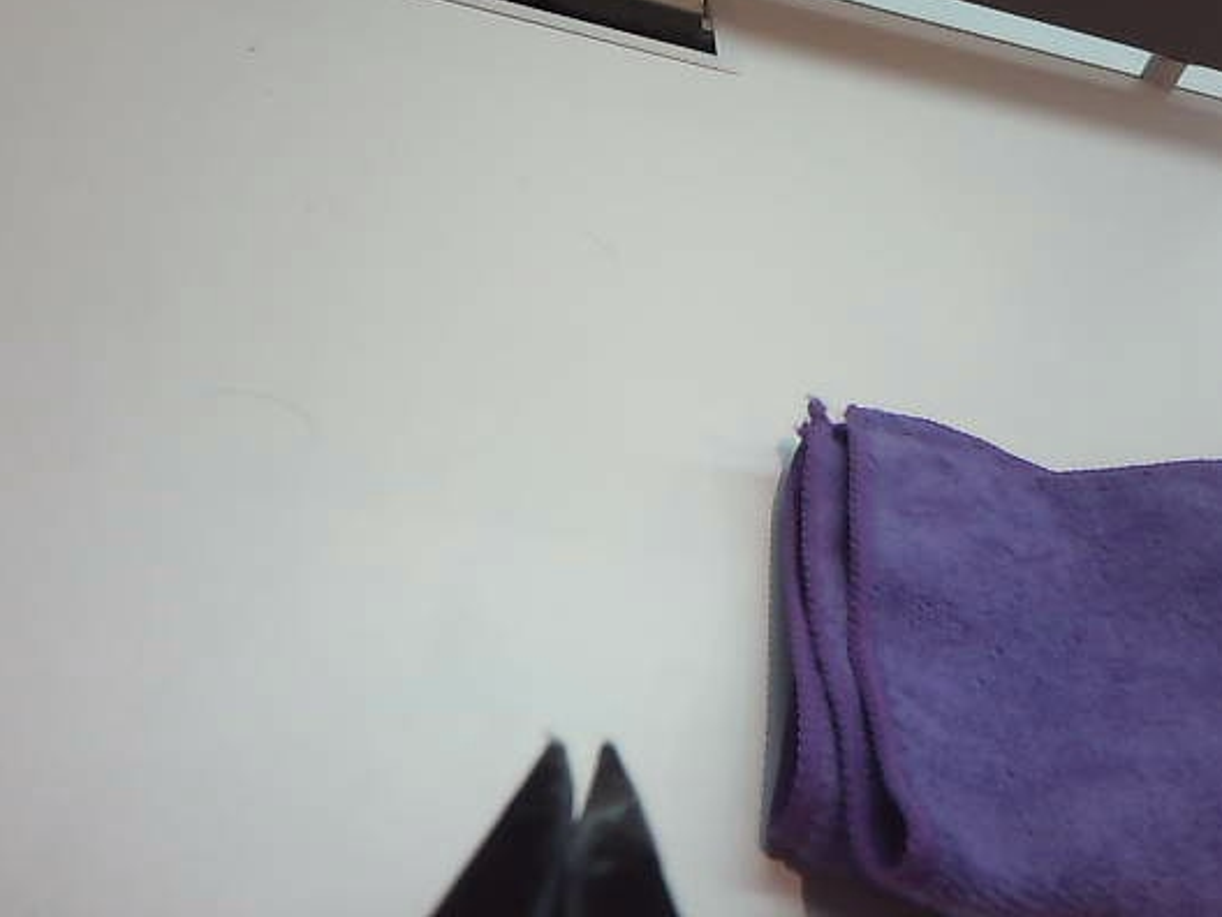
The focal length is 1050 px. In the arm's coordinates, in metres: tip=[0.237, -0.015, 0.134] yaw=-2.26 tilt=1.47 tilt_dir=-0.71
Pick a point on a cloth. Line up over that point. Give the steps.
Cloth: at (1079, 688)
Where the gripper would land: below the picture
Error right in the picture ≈ 0.124 m
Error up in the picture ≈ 0.105 m
Picture right, in the arm's axes = (cos(yaw), sin(yaw)) = (cos(-2.26), sin(-2.26)) = (-0.636, -0.772)
Picture up, in the arm's axes = (-sin(yaw), cos(yaw)) = (0.772, -0.636)
Move = error right · picture right + error up · picture up = 0.124 · (-0.636, -0.772) + 0.105 · (0.772, -0.636) = (0.002, -0.163) m
Target = tip + move = (0.237, -0.015) + (0.002, -0.163) = (0.239, -0.178) m
Length of the move = √(0.002² + (-0.163)²) = 0.163 m
Already lined up (within 0.02 m)? 0.163 ≥ 0.02, so no
